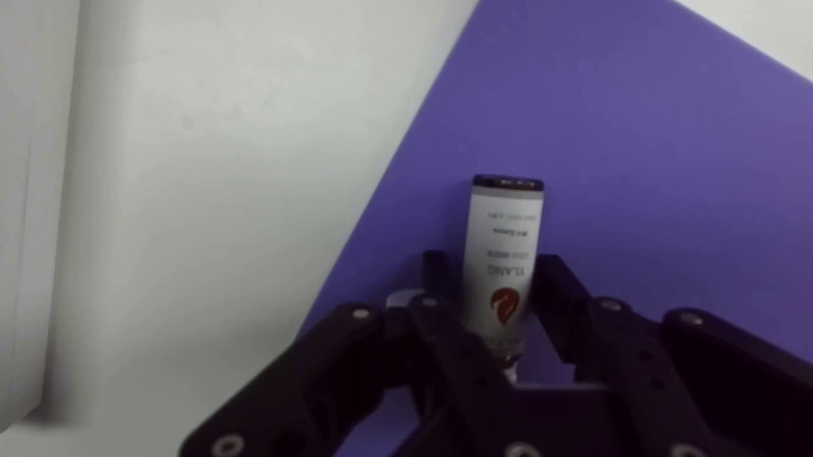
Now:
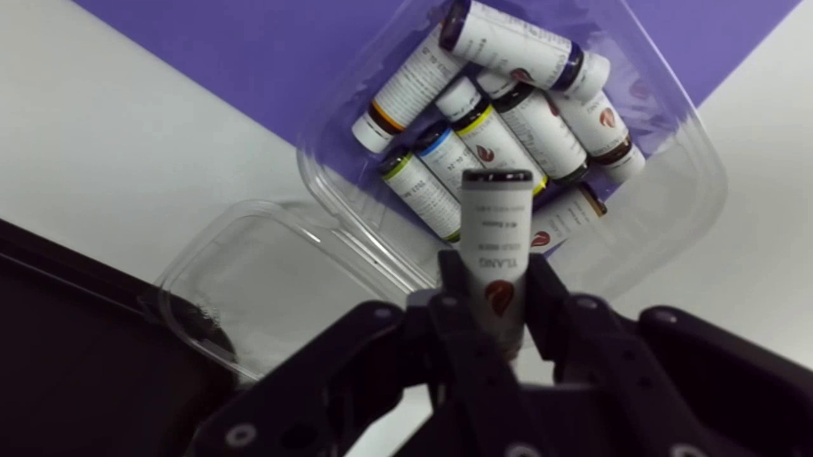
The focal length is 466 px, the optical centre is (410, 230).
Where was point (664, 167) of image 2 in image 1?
out of view
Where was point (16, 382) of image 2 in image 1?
out of view
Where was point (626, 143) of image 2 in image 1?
out of view
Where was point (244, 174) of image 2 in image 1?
out of view
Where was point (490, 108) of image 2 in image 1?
out of view
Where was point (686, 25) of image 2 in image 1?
out of view
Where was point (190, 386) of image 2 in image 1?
out of view
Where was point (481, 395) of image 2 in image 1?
on the gripper
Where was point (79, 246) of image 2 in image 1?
out of view
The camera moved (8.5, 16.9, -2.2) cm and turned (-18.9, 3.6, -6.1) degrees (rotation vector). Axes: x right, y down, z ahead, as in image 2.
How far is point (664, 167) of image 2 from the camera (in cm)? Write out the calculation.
In image 1: out of view, so can't triangulate
Estimated depth ≈ 28.4 cm
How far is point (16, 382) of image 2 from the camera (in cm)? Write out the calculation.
In image 1: out of view, so can't triangulate
Estimated depth ≈ 29.1 cm
